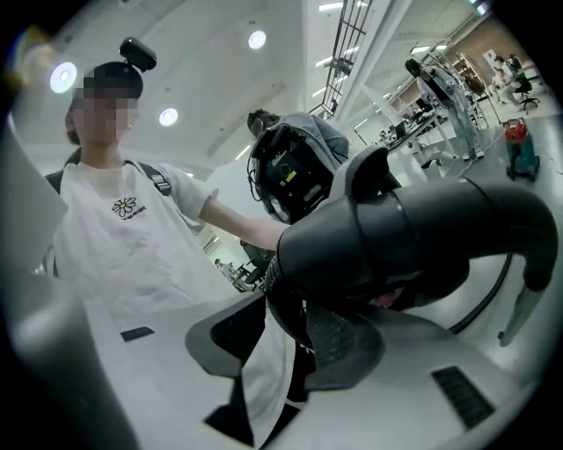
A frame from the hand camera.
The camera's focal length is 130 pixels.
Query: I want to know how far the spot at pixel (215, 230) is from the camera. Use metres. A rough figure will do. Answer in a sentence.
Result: The camera sees the spot at pixel (215, 230) at a depth of 3.70 m.
